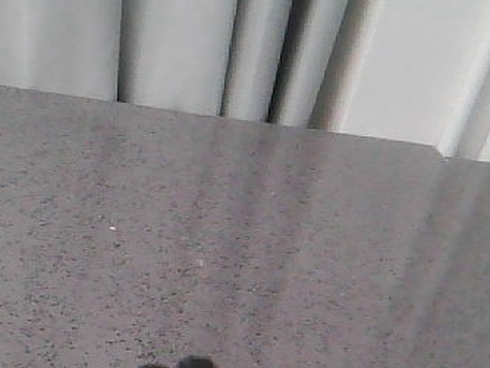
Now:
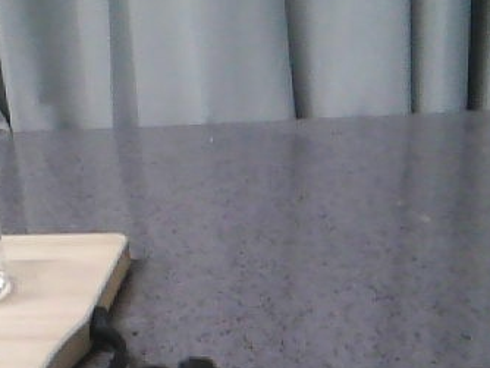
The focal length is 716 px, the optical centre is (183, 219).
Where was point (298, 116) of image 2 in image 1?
[119, 99]
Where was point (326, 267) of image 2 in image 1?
[108, 312]
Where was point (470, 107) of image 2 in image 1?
[269, 120]
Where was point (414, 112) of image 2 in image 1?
[222, 115]
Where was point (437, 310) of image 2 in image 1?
out of view
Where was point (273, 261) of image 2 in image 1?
[64, 299]
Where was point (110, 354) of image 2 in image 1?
out of view
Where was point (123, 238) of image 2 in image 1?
out of view
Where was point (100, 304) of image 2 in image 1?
out of view
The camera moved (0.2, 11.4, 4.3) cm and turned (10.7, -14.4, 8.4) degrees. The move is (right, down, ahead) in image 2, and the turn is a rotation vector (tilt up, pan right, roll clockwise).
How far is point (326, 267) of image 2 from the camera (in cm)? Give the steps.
Match in image 1: (108, 312)
Lens distortion: small
Without the rotation = (108, 312) rotated by (-10.7, 14.4, -8.4) degrees = (315, 452)
Disparity in y = 452 - 267 = 185 px
Pixels from centre = 452 - 219 = 233 px
Depth = (focal length * move down - pixels from centre * move ahead) / disparity = (716 * 11.4 - 233 * 4.3) / 185 = (8162.4 - 1001.9) / 185 = 7160.5 / 185 = 38.7 cm
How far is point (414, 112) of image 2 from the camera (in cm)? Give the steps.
Match in image 1: (222, 115)
Lens distortion: small
Without the rotation = (222, 115) rotated by (-10.7, 14.4, -8.4) degrees = (401, 230)
Disparity in y = 230 - 112 = 118 px
Pixels from centre = 230 - 219 = 11 px
Depth = (focal length * move down - pixels from centre * move ahead) / disparity = (716 * 11.4 - 11 * 4.3) / 118 = (8162.4 - 47.3) / 118 = 8115.1 / 118 = 68.8 cm
